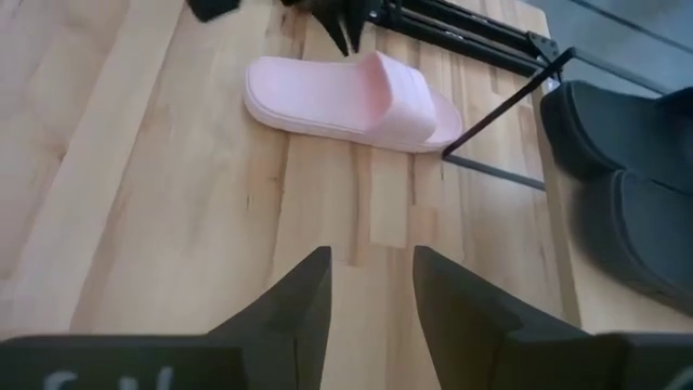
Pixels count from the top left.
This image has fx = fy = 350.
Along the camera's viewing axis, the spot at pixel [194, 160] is 324 mm out.
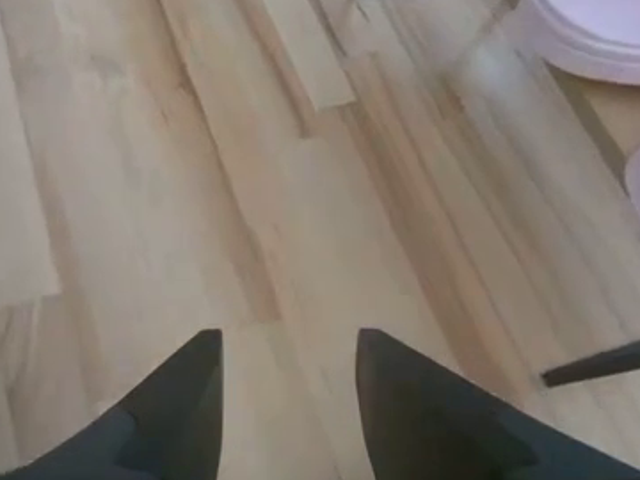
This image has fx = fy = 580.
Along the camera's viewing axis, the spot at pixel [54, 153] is 411 mm out.
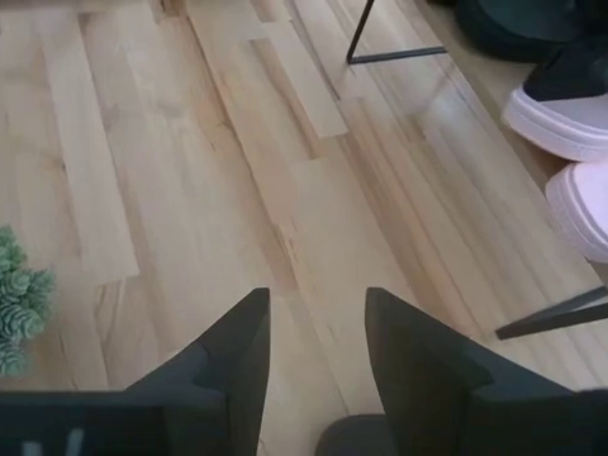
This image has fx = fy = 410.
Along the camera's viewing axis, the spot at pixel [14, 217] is 376 mm out.
